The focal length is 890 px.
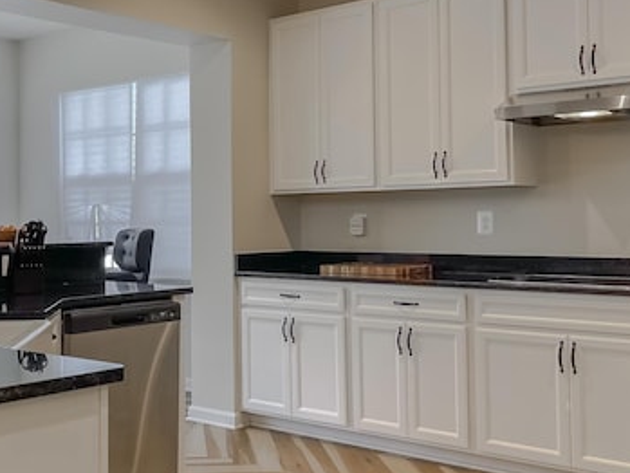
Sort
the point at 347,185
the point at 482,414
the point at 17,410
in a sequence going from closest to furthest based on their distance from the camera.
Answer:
the point at 17,410 < the point at 482,414 < the point at 347,185

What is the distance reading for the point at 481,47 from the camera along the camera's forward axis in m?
4.38

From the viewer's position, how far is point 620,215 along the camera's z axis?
4366mm

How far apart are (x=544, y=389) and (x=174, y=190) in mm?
3339

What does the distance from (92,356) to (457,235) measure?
223 cm

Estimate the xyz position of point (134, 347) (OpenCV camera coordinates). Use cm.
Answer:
(-74, 45, 360)

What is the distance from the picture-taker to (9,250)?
12.2ft

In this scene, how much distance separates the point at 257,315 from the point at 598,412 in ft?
6.04

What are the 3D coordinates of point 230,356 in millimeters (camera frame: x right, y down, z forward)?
(-477, 669, 4977)

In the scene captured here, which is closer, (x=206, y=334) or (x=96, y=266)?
(x=96, y=266)

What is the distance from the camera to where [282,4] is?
529 cm

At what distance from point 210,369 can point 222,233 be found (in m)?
0.78

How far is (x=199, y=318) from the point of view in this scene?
5.14m

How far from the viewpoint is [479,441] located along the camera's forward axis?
13.6 feet

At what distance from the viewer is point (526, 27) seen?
167 inches

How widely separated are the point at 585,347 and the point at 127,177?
3.99 m

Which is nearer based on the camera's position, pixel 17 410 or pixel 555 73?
pixel 17 410

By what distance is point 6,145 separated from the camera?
24.9ft

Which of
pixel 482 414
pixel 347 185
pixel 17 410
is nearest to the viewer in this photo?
pixel 17 410

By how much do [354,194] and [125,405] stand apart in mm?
2153

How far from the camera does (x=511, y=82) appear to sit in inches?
169

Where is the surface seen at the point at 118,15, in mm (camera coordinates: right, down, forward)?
(-965, -1088, 4246)
